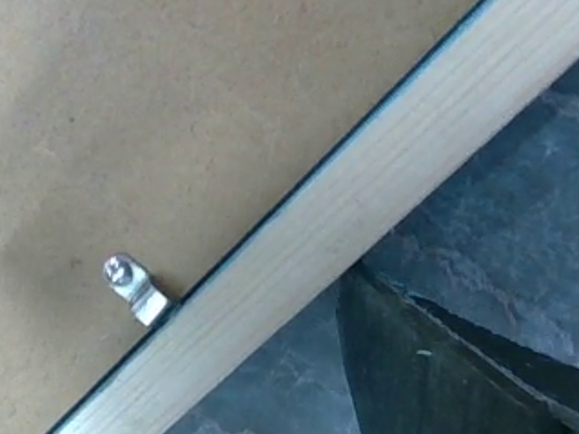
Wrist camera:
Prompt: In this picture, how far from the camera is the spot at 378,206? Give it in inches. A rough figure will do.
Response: 5 inches

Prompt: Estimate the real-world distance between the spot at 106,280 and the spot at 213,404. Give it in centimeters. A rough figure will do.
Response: 4 centimeters

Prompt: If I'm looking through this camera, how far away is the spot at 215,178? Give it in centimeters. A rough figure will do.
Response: 15 centimeters

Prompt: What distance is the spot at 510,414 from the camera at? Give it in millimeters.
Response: 90 millimeters

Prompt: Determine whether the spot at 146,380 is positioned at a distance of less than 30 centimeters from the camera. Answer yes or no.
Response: yes

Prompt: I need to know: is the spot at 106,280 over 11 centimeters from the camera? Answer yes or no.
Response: yes

